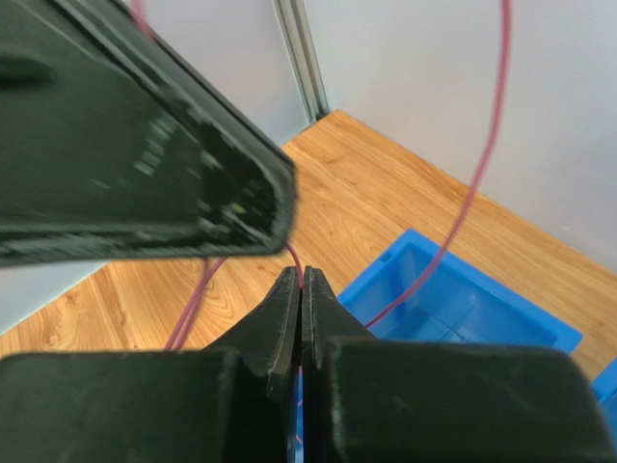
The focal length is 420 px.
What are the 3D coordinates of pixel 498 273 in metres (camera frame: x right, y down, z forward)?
(0.203, 0.045, 0.445)

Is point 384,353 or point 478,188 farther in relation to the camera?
point 478,188

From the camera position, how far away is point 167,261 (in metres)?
0.575

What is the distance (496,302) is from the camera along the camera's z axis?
1.038ft

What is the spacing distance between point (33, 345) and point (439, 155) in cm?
58.9

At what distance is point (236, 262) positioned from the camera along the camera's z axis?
54.1 cm

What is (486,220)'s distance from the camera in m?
0.490

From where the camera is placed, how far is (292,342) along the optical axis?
0.275 ft

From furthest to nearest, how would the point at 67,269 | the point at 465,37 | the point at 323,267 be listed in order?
the point at 67,269, the point at 323,267, the point at 465,37

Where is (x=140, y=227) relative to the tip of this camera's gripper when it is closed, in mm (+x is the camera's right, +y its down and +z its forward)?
(-19, -17, -94)

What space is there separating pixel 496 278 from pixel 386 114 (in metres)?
0.271

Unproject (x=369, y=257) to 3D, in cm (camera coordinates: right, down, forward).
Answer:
(7.3, 3.0, 49.7)

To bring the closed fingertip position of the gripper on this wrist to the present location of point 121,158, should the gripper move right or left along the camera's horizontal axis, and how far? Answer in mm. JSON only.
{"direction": "left", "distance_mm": 21}

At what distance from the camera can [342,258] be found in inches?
19.89

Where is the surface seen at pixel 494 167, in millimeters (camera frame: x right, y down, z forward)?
(208, -72, 467)

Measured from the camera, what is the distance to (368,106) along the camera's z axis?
61.0cm

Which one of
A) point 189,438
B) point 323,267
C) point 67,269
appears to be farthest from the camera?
point 67,269

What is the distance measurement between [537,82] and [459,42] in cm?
8.5

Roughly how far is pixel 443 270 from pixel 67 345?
1.550 ft

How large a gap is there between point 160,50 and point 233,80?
0.614m

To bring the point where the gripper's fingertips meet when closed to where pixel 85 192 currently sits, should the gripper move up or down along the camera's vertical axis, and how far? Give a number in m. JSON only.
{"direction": "up", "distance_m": 0.022}

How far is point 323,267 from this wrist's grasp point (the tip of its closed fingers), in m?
0.356

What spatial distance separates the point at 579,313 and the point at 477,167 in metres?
0.189

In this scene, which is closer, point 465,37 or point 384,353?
point 384,353

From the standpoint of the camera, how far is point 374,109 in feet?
1.974

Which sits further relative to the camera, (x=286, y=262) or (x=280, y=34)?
(x=280, y=34)

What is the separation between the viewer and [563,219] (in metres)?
0.430
